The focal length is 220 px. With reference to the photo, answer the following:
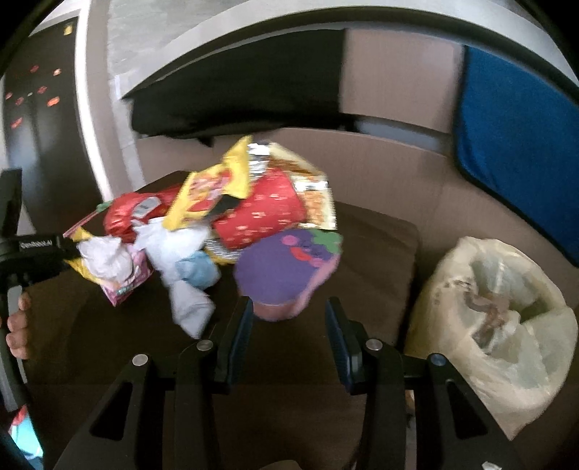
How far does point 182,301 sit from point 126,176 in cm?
79.4

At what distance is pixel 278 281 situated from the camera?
17.6cm

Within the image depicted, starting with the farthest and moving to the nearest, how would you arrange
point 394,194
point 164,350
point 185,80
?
1. point 185,80
2. point 394,194
3. point 164,350

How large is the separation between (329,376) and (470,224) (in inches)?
10.68

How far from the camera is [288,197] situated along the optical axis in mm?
194

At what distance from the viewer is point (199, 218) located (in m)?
0.19

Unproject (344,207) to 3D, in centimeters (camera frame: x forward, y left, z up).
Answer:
(32.6, -8.5, 5.7)

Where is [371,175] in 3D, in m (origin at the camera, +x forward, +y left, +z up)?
(0.289, -0.118, 0.098)

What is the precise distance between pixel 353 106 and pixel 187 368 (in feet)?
1.03

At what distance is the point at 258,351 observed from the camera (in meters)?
0.16

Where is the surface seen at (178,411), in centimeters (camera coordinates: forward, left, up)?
(4.4, 3.1, -4.7)

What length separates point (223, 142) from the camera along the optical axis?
1.337 ft

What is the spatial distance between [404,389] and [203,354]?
70mm

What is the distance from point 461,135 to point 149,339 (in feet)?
1.27

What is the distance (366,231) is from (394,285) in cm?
9.4

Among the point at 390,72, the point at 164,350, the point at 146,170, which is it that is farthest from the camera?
the point at 146,170

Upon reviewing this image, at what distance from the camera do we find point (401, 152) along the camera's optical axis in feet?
0.80

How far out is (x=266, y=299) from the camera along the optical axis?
16.4 cm

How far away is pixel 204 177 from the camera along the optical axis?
209 mm

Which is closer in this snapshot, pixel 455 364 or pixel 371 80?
pixel 455 364

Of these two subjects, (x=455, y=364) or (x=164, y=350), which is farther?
(x=164, y=350)

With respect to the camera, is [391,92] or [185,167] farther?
[185,167]

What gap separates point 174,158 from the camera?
53.2 cm
